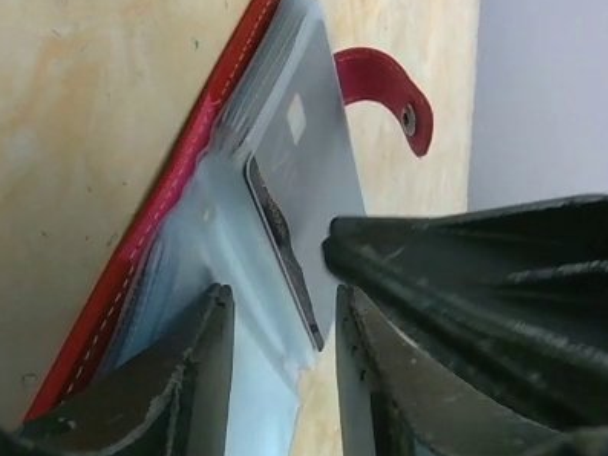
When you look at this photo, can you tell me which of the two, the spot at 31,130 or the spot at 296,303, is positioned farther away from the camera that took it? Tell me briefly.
The spot at 296,303 is the more distant one.
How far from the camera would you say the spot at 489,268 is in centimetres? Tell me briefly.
16.3 cm.
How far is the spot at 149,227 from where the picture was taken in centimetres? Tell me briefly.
Roughly 12.8 cm.
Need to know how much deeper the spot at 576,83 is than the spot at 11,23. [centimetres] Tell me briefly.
55.6 cm.
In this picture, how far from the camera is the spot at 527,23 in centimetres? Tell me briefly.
I'd say 65.0 cm.
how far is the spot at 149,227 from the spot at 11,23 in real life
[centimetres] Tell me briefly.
Just about 4.7 cm.
